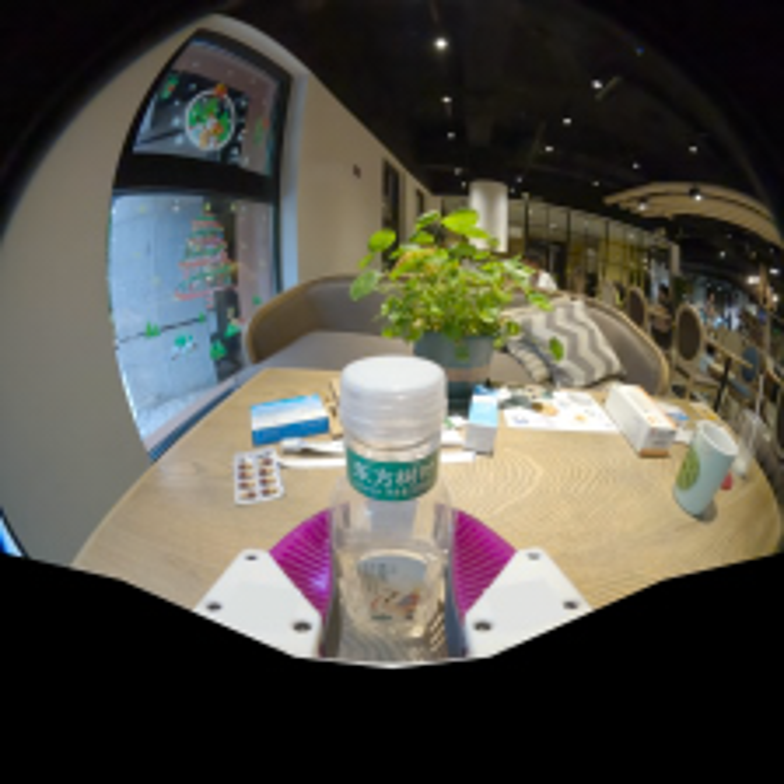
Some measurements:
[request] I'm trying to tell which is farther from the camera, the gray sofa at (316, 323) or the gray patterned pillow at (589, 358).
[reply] The gray sofa.
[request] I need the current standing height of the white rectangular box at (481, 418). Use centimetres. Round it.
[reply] 4 cm.
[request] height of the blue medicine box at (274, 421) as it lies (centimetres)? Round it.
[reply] 3 cm.
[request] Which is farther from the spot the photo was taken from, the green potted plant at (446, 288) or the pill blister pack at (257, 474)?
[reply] The green potted plant.
